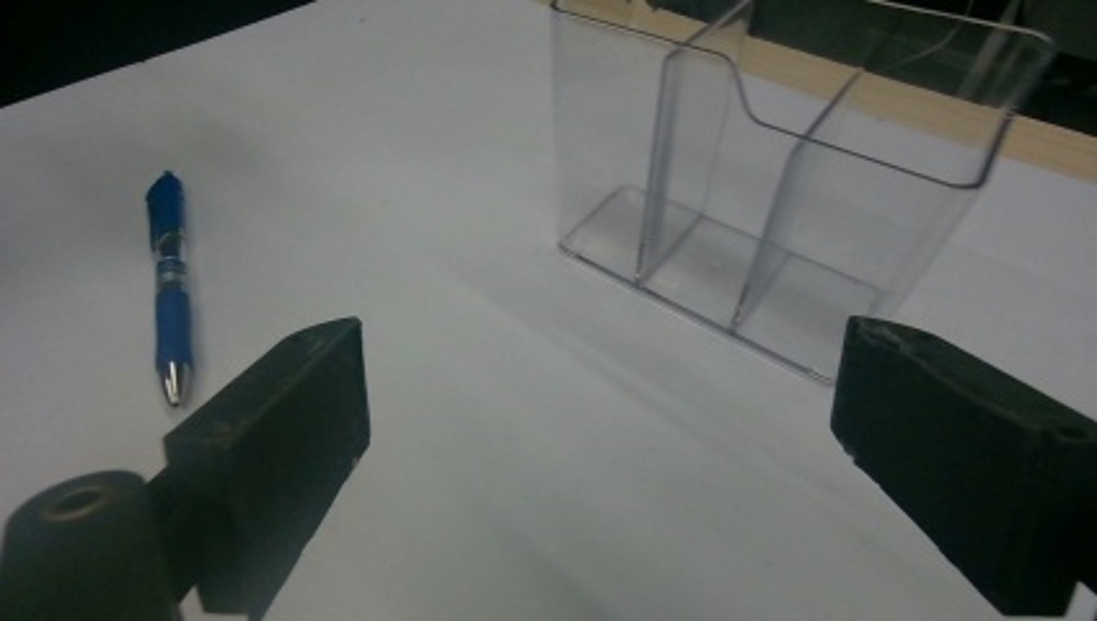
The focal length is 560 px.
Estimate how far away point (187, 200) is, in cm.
27.6
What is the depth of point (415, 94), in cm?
34.2
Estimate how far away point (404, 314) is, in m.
0.224
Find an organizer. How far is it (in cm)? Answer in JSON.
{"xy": [774, 166], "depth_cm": 15.6}
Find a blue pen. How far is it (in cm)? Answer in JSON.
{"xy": [166, 192], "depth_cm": 26.5}
